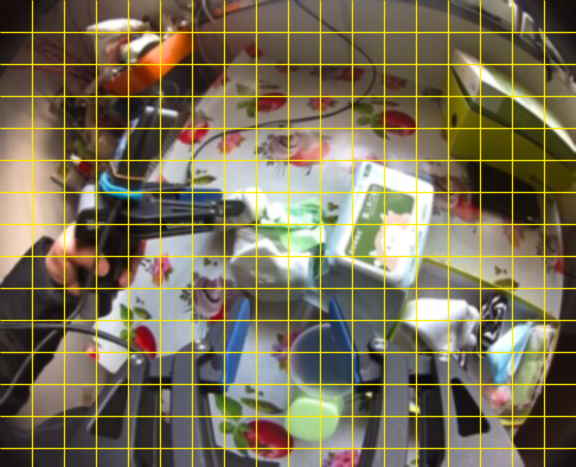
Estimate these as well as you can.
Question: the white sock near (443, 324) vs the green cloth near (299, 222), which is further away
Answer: The green cloth

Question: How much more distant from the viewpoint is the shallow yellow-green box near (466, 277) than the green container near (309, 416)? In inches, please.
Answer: 1.0 inches

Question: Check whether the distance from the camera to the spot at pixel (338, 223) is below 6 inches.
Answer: No

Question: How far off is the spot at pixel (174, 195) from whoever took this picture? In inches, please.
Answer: 9.3 inches

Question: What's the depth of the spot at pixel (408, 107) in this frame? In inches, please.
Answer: 11.8 inches

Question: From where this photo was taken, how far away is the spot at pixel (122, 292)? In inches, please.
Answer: 13.1 inches

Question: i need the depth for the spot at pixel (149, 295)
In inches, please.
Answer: 12.3 inches

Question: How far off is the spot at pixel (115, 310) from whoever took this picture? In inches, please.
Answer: 12.7 inches

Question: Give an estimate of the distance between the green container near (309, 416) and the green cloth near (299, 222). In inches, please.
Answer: 7.9 inches

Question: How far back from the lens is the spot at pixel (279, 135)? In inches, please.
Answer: 13.4 inches

